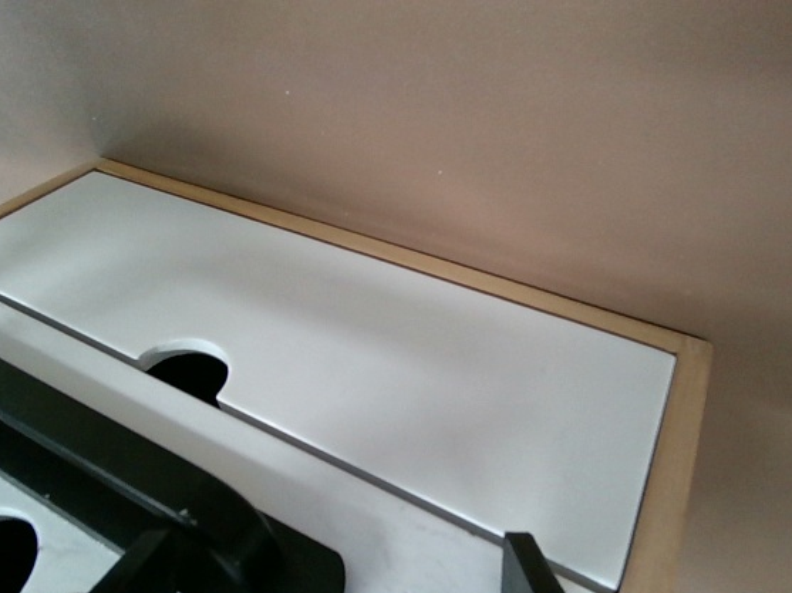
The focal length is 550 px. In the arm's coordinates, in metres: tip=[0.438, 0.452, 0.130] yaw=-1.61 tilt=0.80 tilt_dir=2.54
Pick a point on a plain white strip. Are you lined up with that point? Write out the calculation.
Plain white strip: at (417, 357)
Spot straight below the gripper: (493, 297)
Error right in the picture ≈ -0.009 m
Error up in the picture ≈ 0.011 m (as if seen from straight overhead; perspective puts the point's pixel below the landing spot)
Picture right, in the arm's axes = (cos(yaw), sin(yaw)) = (cos(-1.61), sin(-1.61)) = (-0.039, -0.999)
Picture up, in the arm's axes = (-sin(yaw), cos(yaw)) = (0.999, -0.039)
Move = error right · picture right + error up · picture up = -0.009 · (-0.039, -0.999) + 0.011 · (0.999, -0.039) = (0.011, 0.009) m
New position = tip + move = (0.438, 0.452) + (0.011, 0.009) = (0.449, 0.461) m
Distance to move = √(0.011² + 0.009²) = 0.014 m
Lined up (within 0.02 m)? 0.014 < 0.02, so yes
